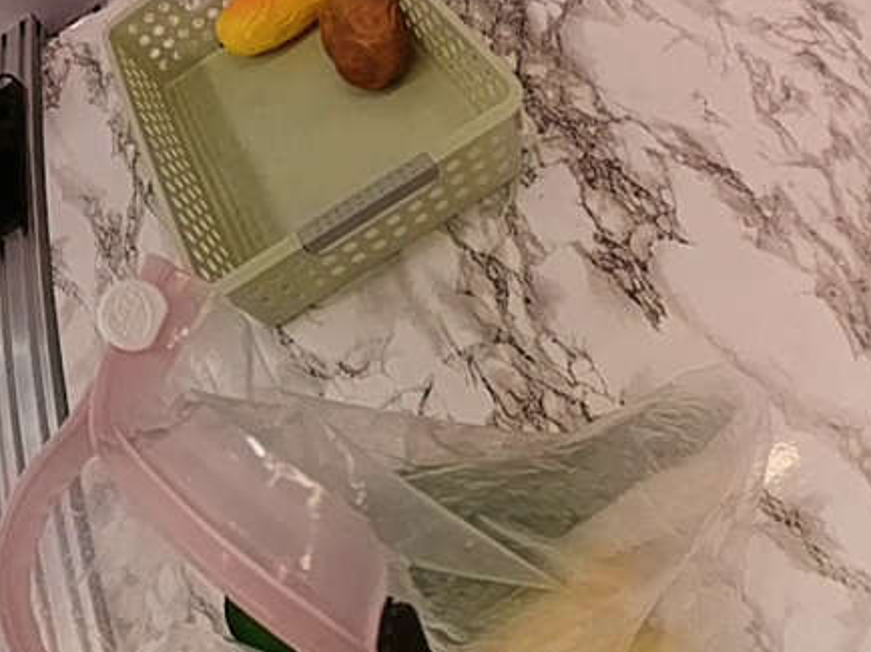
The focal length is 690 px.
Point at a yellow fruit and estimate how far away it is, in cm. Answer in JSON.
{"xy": [275, 7], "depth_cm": 50.2}
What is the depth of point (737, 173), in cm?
37.8
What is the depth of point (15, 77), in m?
0.66
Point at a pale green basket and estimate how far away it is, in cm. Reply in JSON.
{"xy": [298, 177], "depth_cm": 47.9}
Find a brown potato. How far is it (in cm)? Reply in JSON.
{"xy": [360, 21], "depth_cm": 45.2}
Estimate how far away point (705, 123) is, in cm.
39.7
